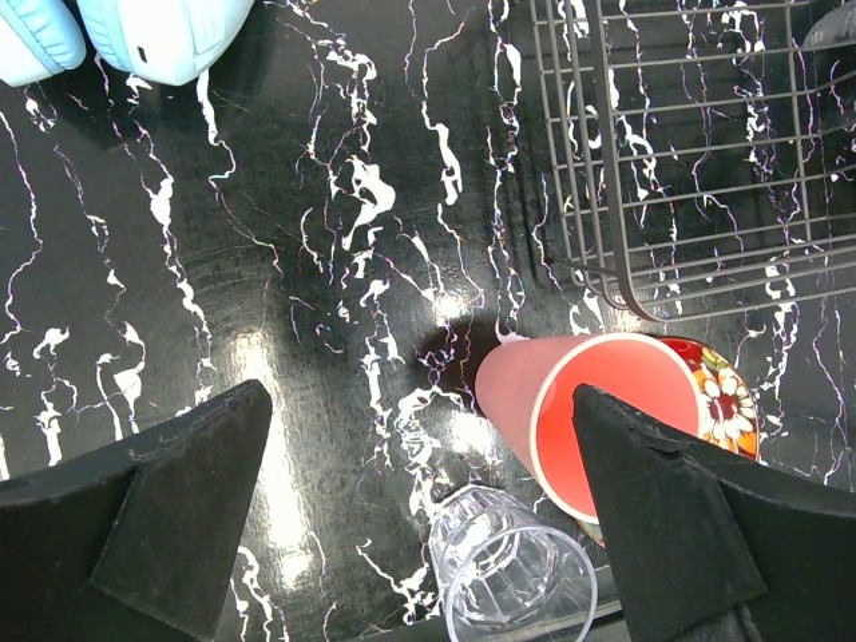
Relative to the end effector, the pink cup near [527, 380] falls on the right.
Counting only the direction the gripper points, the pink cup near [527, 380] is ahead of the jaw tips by 5.9 centimetres.
